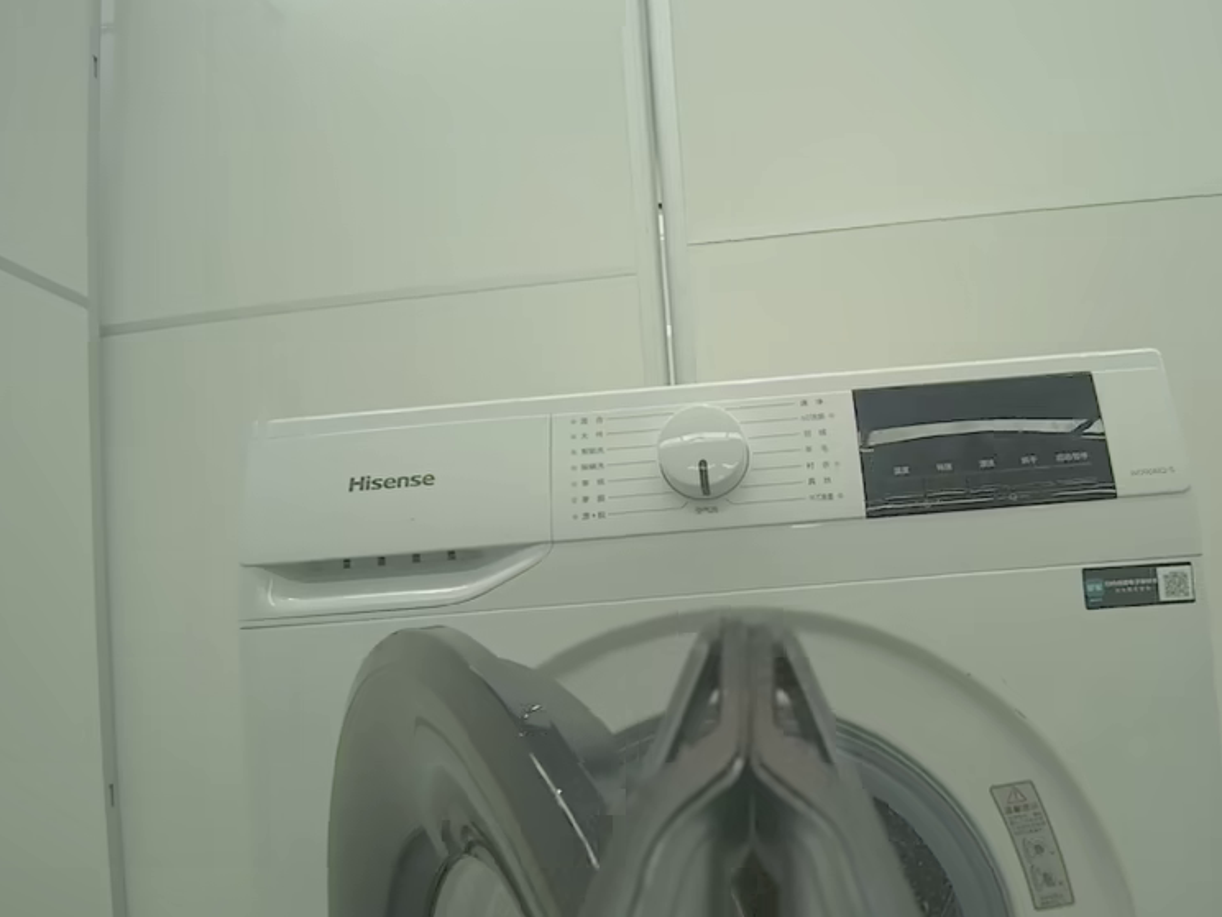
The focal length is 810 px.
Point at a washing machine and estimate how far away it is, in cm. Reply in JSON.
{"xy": [508, 551], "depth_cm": 45.4}
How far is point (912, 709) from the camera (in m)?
0.443
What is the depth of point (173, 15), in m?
1.040
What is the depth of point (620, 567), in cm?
44.6
